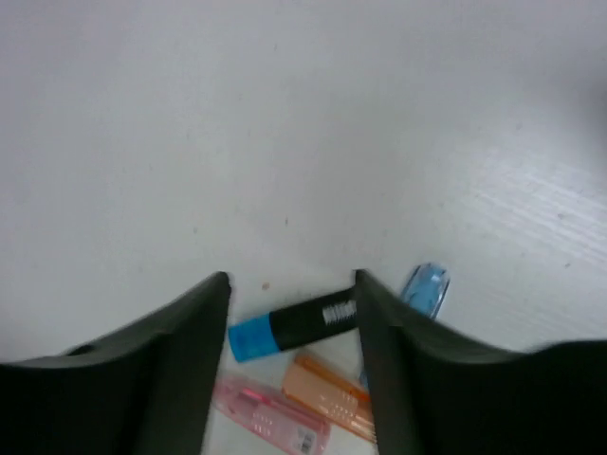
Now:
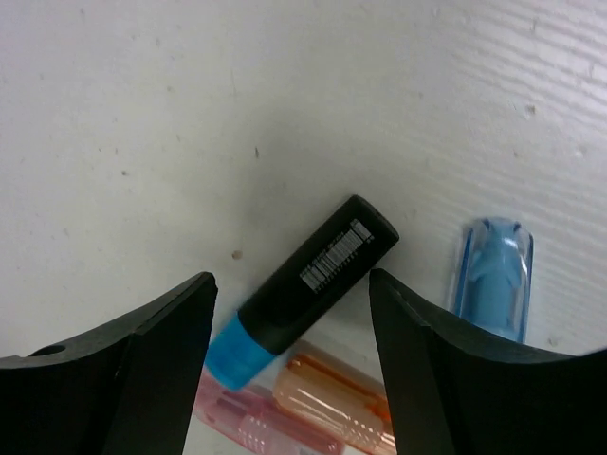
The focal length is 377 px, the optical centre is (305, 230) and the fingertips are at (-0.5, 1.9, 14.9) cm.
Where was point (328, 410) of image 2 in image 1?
[320, 394]
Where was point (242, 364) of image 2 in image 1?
[256, 347]
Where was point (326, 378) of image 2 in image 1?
[320, 371]
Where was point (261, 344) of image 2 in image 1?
[276, 339]
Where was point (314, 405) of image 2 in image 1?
[310, 390]
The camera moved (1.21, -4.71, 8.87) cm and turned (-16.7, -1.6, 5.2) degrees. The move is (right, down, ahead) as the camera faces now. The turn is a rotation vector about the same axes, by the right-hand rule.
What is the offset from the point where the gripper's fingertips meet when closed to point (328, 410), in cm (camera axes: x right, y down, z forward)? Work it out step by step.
Match in image 1: (320, 394)
Lens distortion: small
Corrected for the turn = (320, 394) rotated by (16.7, 1.6, -5.2) degrees = (338, 273)
Shift in y = 273 - 410 = -137 px
Pixels from centre = 273 - 230 = 43 px
Depth = (focal length * move down - pixels from centre * move ahead) / shift = (377 * (-4.71) - 43 * 8.87) / (-137) = (-1775.67 - 381.41) / (-137) = -2157.08 / (-137) = 15.7 cm
Right of the camera ≈ 1.0 cm
Down from the camera ≈ 7.7 cm
Offset = (right, down, depth) - fingertips = (1.0, 7.7, 15.7) - (-0.5, 1.9, 14.9) = (1.5, 5.8, 0.8) cm
Would the fingertips close on that exact spot? no
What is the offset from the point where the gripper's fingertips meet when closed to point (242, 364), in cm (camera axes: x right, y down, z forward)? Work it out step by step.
Match in image 1: (256, 347)
Lens distortion: small
Corrected for the turn = (256, 347) rotated by (16.7, 1.6, -5.2) degrees = (274, 237)
Shift in y = 237 - 364 = -127 px
Pixels from centre = 237 - 230 = 7 px
Depth = (focal length * move down - pixels from centre * move ahead) / shift = (377 * (-4.71) - 7 * 8.87) / (-127) = (-1775.67 - 62.09) / (-127) = -1837.76 / (-127) = 14.5 cm
Right of the camera = (x - centre x) * depth / focal length = (242 - 305) * 14.5 / 377 = -2.4 cm
Down from the camera = (y - centre y) * depth / focal length = (364 - 230) * 14.5 / 377 = 5.2 cm
Offset = (right, down, depth) - fingertips = (-2.4, 5.2, 14.5) - (-0.5, 1.9, 14.9) = (-1.9, 3.3, -0.4) cm
Would the fingertips close on that exact spot? maybe
